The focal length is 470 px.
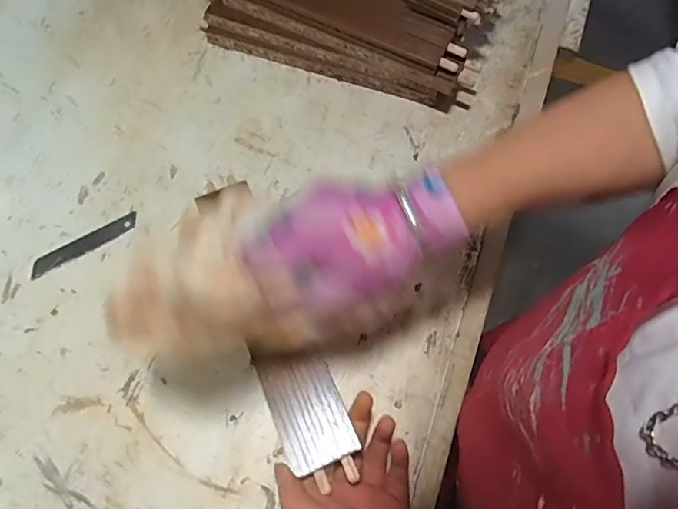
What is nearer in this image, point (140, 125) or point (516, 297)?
point (140, 125)

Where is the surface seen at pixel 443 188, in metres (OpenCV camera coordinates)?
(0.065, -0.041, 0.295)

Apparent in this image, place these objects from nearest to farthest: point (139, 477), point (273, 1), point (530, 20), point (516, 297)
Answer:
point (139, 477)
point (273, 1)
point (530, 20)
point (516, 297)

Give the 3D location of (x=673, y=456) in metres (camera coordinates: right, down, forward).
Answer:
(0.124, 0.075, 0.176)

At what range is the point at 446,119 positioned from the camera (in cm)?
49.8

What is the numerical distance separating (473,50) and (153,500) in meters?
0.537

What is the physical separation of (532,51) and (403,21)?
6.66 inches

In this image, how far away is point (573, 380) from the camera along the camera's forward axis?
196mm

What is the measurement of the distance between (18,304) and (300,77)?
1.142ft

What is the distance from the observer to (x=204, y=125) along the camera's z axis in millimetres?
484

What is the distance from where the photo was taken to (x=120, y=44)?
520 mm

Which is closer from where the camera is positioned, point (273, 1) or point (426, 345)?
point (426, 345)

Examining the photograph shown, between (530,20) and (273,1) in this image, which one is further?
(530,20)

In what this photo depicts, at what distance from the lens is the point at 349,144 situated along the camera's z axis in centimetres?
48.5

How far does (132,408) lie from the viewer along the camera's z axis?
1.254ft

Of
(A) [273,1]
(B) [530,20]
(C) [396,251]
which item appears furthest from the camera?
(B) [530,20]

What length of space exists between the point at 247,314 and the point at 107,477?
20.3 centimetres

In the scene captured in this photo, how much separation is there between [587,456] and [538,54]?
0.486 m

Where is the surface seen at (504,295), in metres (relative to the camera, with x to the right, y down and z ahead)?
(0.472, 0.117, 1.349)

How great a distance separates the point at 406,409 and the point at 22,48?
0.542 metres

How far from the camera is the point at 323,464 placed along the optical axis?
0.324 m

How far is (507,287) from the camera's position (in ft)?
4.388

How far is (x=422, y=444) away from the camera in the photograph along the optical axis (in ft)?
1.256
